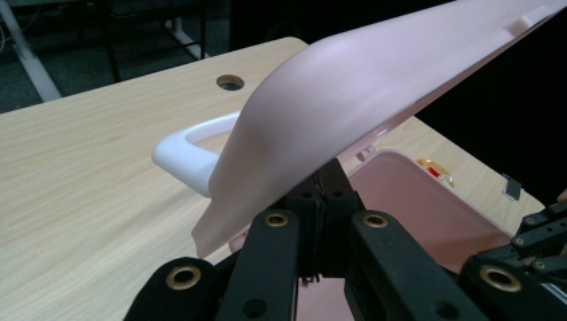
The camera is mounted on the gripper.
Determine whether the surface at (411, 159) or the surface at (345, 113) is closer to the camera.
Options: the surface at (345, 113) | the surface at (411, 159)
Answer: the surface at (345, 113)
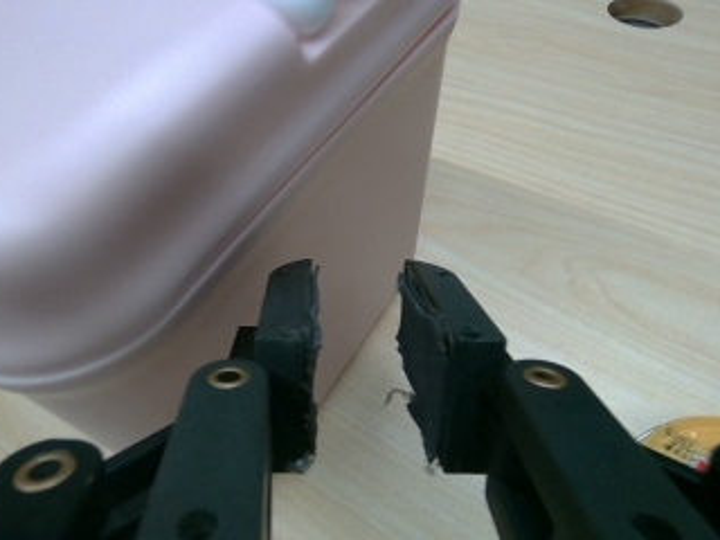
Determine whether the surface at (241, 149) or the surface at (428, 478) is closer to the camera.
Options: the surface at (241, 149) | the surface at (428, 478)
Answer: the surface at (241, 149)
